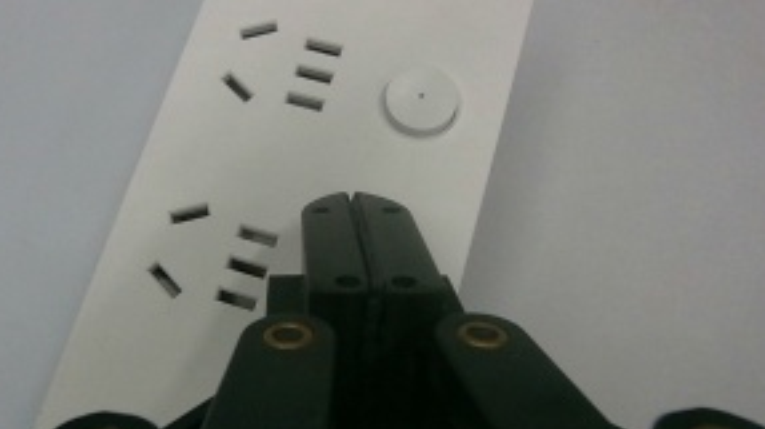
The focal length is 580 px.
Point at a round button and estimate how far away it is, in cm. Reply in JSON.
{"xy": [422, 94], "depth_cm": 11.4}
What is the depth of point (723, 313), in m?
0.130
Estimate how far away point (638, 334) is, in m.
0.130
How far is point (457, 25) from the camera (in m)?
0.118
